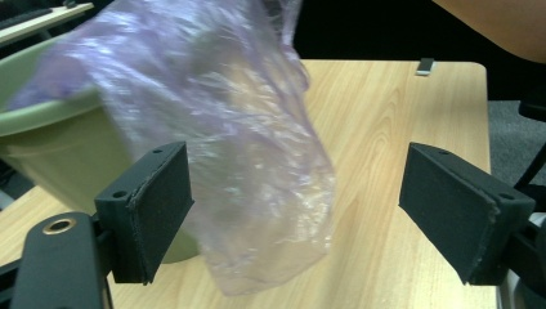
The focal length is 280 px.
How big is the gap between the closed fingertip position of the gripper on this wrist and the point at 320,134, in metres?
0.294

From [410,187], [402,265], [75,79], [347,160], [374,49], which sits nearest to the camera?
[410,187]

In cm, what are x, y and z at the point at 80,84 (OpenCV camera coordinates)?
(-10.2, -3.7, 14.7)

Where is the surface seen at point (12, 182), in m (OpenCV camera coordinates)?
(-1.552, 0.164, 1.651)

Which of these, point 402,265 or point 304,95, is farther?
point 304,95

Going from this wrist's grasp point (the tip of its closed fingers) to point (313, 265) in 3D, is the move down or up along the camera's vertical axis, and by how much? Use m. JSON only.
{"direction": "down", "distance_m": 0.095}

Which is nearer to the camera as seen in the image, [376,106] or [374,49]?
[376,106]

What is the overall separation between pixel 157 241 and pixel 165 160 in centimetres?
2.3

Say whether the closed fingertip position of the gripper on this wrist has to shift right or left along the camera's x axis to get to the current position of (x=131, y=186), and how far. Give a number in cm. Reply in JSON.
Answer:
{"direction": "left", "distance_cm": 4.5}

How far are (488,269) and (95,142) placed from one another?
0.197 meters

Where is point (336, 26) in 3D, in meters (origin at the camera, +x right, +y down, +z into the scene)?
(0.182, -0.366, 0.794)

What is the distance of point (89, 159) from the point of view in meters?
0.178

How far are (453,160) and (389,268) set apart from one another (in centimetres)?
19.3

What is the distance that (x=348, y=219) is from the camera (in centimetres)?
28.7

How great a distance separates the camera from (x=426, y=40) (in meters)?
0.751

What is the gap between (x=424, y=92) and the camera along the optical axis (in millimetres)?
428

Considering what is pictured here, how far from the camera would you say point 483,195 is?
0.067 metres

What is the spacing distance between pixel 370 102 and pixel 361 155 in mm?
121

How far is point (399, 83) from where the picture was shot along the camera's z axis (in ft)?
1.505

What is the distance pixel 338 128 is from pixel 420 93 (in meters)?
0.145

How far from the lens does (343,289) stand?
0.238 meters

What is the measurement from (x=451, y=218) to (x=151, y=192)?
8.2 cm

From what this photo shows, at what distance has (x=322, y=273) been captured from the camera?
0.251 meters

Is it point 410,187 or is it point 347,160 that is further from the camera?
point 347,160

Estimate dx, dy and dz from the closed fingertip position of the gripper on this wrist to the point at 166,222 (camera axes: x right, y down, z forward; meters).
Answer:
(-0.041, 0.012, -0.032)

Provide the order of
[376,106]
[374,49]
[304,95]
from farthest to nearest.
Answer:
[374,49] > [304,95] > [376,106]

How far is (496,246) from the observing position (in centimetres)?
6.7
